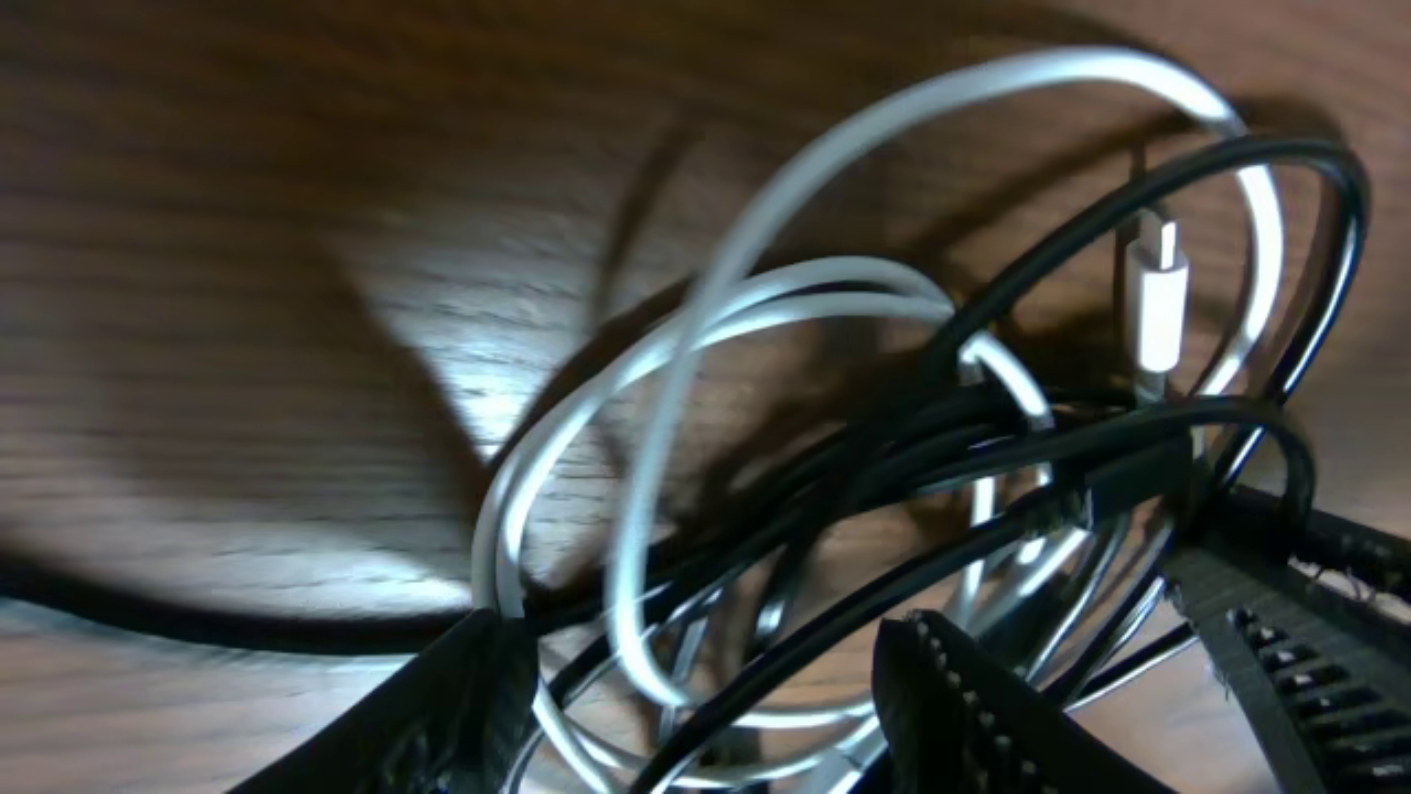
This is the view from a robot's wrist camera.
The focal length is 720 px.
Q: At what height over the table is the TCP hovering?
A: 1.9 cm
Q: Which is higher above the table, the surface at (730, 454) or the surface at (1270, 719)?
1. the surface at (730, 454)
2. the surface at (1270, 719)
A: 2.
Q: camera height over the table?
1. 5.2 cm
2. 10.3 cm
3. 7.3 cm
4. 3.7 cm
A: 3.
